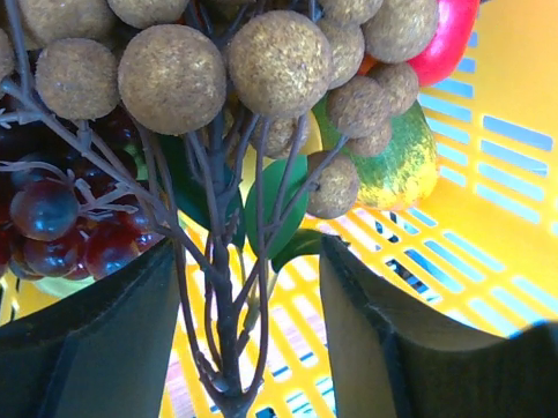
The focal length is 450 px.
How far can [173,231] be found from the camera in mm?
129

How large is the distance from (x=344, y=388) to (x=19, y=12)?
11.5 centimetres

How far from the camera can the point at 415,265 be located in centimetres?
26.7

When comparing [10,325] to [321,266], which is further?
[321,266]

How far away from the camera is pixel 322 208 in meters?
0.15

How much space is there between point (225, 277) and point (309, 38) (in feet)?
0.22

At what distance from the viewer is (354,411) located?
3.53 inches

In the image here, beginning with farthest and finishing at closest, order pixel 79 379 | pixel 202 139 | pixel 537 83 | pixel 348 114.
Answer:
pixel 537 83, pixel 348 114, pixel 202 139, pixel 79 379

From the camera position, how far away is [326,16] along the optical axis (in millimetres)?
117

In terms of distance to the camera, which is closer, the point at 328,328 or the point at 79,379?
the point at 79,379

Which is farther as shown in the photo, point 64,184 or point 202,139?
point 64,184

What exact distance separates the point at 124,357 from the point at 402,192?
218 mm

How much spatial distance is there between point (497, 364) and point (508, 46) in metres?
0.23

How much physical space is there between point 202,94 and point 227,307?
59 millimetres

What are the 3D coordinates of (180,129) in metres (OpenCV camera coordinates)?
(-0.023, -0.019, 0.105)

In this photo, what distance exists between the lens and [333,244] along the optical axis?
0.444ft

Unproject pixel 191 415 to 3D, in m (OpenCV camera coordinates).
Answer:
(-0.039, 0.092, 0.204)

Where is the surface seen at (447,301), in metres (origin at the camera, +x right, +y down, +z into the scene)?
(0.090, 0.049, 0.242)

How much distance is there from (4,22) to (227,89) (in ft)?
0.19

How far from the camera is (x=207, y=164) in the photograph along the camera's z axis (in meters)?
0.12

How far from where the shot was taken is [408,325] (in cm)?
7.9

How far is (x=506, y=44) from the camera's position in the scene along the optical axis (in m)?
0.23

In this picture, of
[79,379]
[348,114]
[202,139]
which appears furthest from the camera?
[348,114]
